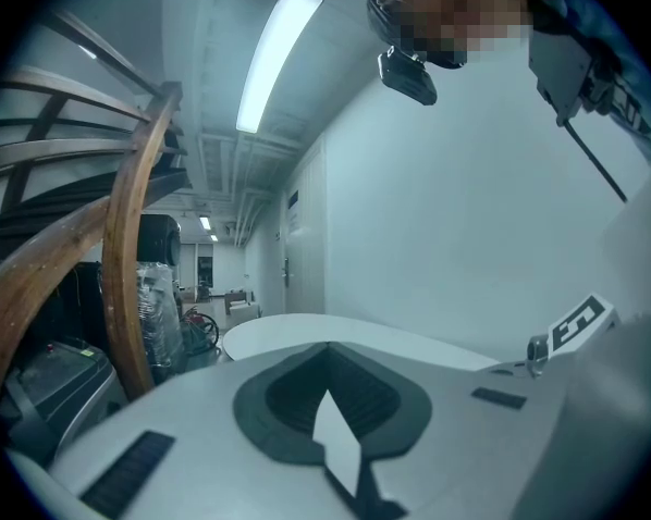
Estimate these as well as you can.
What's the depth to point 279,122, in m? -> 1.34 m
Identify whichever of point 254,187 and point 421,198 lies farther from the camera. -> point 254,187
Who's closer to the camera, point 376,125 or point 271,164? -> point 376,125
